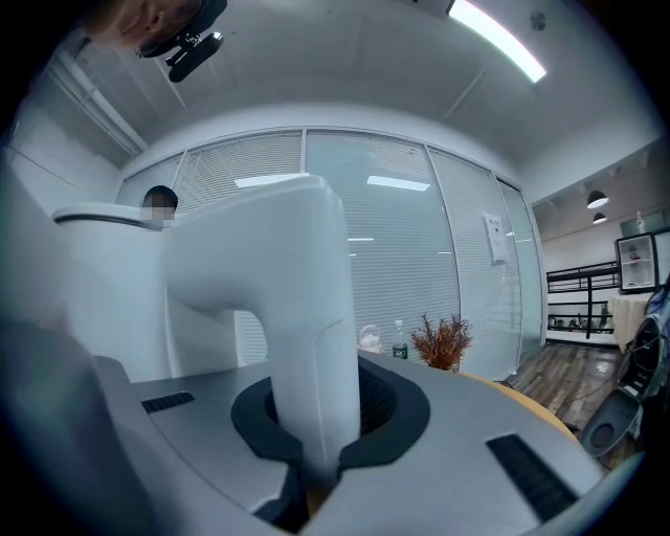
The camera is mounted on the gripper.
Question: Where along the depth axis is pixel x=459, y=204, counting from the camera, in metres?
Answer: 1.063 m, roughly.

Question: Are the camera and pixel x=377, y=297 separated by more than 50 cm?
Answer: Yes

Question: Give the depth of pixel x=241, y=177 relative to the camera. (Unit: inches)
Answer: Approximately 35.1 in.

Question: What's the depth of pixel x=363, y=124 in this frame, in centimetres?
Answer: 106.3 cm.

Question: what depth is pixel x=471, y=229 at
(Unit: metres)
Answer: 1.048 m.

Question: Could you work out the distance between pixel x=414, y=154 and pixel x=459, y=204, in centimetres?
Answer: They're about 56.4 cm apart.

